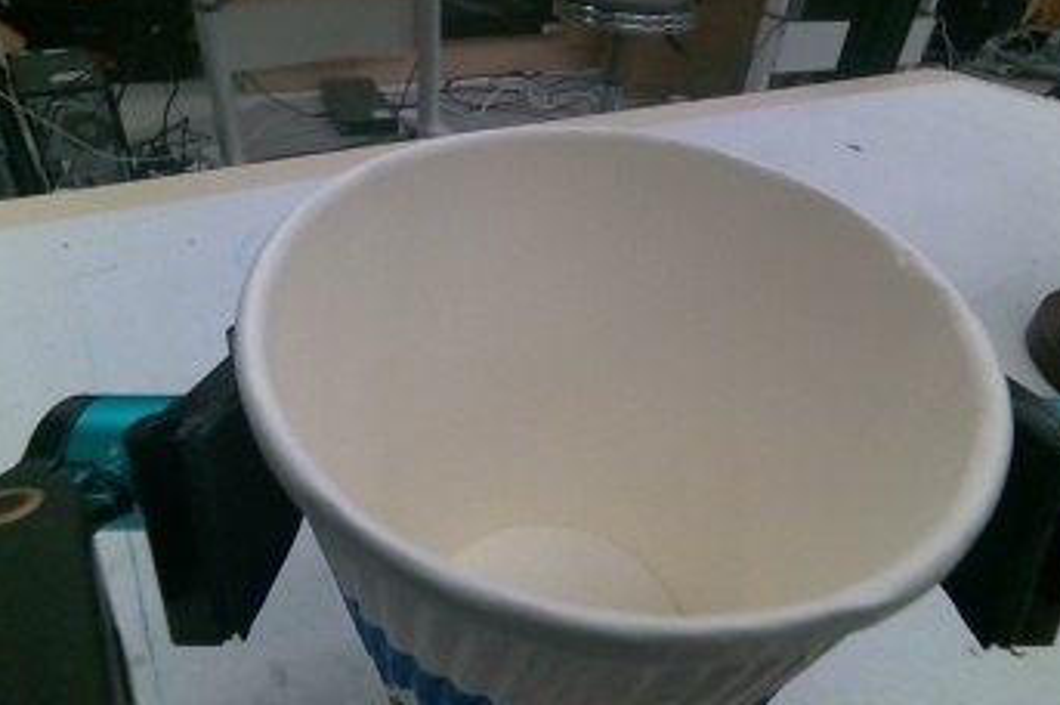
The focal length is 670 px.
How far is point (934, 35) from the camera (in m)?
3.40
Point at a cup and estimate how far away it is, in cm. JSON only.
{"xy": [622, 381], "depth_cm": 11.4}
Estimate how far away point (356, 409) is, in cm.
9.3
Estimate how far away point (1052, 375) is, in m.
0.22
